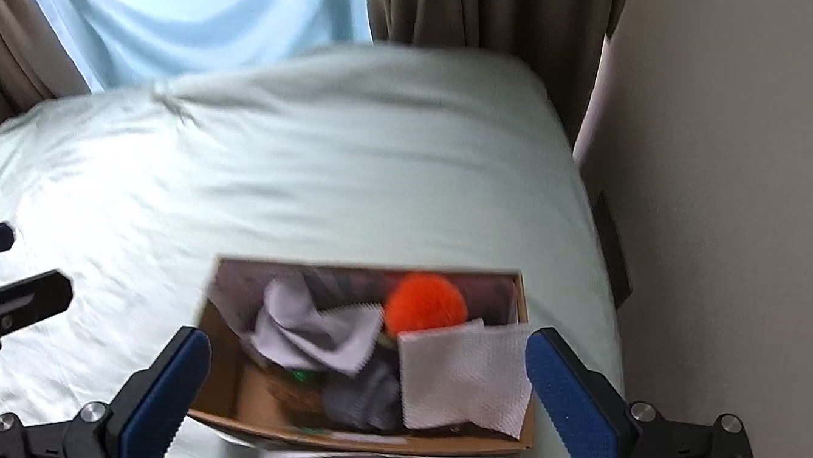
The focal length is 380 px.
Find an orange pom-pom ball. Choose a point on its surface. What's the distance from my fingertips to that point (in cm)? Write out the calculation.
Where the fingertips would meet: pixel (368, 328), depth ~ 12.9 cm
Orange pom-pom ball: pixel (426, 302), depth ~ 30.1 cm
Forward = object depth - fingertip depth = 30.1 - 12.9 = 17.2 cm
Right of the fingertips ~ 4.9 cm
Down from the fingertips ~ 2.7 cm
Distance = sqrt(forward**2 + right**2 + down**2) = sqrt(17.2**2 + 4.9**2 + 2.7**2) = 18.1 cm
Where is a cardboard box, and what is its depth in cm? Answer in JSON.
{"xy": [237, 393], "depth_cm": 36.8}
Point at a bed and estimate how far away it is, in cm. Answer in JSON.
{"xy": [274, 174], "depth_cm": 57.6}
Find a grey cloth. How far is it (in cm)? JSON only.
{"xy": [304, 333], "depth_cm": 32.7}
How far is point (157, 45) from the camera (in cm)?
98.7
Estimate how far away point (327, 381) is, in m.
0.322
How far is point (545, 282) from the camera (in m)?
0.410
